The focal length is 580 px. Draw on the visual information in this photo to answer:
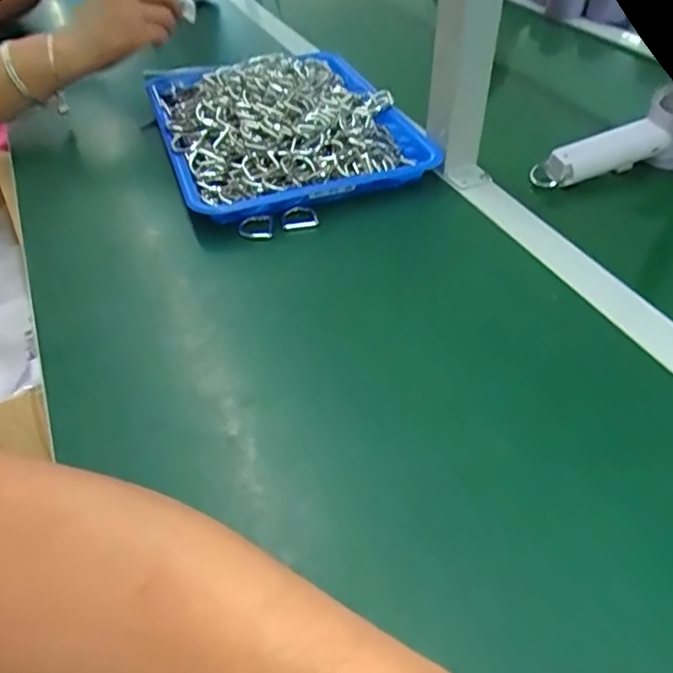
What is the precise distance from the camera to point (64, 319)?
45.1 centimetres

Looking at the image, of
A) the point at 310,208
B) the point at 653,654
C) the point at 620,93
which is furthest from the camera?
the point at 620,93

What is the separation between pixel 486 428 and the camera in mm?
402

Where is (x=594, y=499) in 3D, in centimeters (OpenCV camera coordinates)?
(17.2, 10.8, 38.9)

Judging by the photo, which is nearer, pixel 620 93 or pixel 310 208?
pixel 310 208

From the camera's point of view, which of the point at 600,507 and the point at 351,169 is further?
the point at 351,169

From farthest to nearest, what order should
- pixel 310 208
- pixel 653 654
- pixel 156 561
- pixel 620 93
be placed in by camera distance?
pixel 620 93 > pixel 310 208 > pixel 653 654 > pixel 156 561

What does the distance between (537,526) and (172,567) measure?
0.252 m

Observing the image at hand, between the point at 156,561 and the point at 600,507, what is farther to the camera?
the point at 600,507

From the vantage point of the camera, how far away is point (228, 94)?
60.1 cm

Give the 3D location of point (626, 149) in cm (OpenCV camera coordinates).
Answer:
(28.8, -18.6, 58.1)

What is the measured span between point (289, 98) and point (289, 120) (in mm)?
33

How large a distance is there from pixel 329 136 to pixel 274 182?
0.080 metres

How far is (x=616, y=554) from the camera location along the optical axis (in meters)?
0.385

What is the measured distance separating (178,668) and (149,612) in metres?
0.024

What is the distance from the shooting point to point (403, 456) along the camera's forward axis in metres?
0.389

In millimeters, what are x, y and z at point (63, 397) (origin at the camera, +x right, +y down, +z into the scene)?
(-202, 45, 432)

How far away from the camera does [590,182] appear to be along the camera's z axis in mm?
595

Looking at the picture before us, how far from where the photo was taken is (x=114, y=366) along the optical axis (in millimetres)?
431

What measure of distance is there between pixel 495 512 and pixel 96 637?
0.833ft

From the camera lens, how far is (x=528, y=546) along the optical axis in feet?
1.271

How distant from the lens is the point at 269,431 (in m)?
0.368

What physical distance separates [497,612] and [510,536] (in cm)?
4.9
